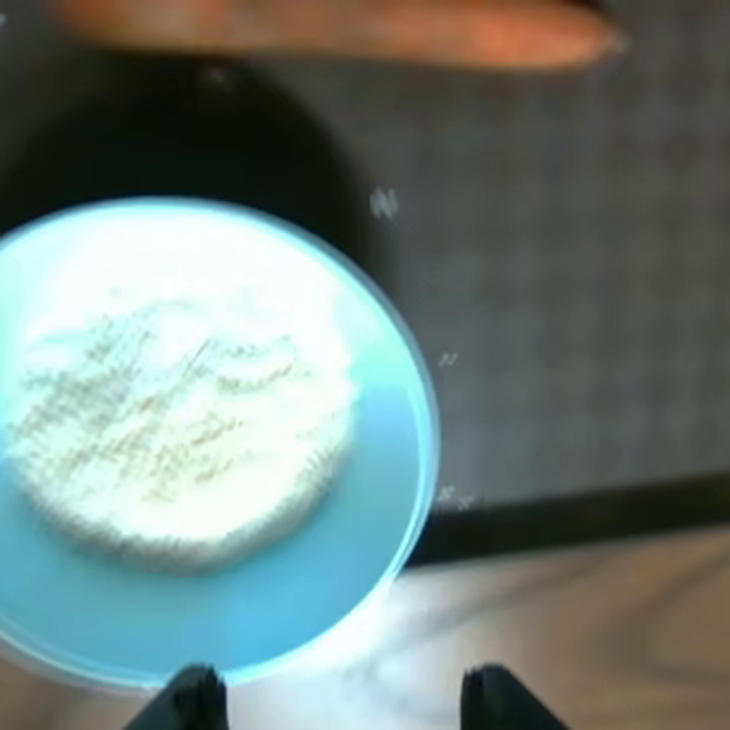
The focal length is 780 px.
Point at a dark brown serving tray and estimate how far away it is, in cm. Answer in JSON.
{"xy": [604, 218], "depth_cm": 21.5}
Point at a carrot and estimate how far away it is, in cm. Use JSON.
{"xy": [483, 34], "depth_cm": 18.2}
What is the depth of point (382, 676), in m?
0.267
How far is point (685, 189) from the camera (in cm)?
21.5
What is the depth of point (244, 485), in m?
0.209
